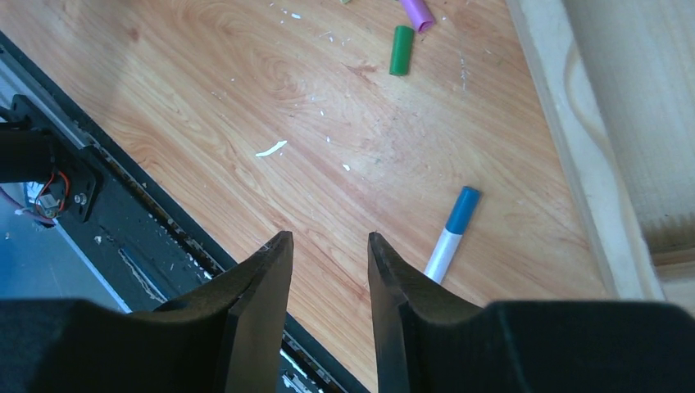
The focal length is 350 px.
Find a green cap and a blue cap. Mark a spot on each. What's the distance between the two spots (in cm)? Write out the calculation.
Green cap: at (404, 36), depth ≈ 23.1 cm
Blue cap: at (466, 202), depth ≈ 22.2 cm
Offset in the image plane ≈ 11.6 cm
Depth offset = 23.1 − 22.2 = 0.9 cm
Straight-line distance = √(offset in the image plane² + depth offset²) = √(11.6² + 0.9²) = 11.6 cm
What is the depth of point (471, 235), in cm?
23.2
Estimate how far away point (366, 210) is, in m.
0.264
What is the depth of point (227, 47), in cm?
30.7
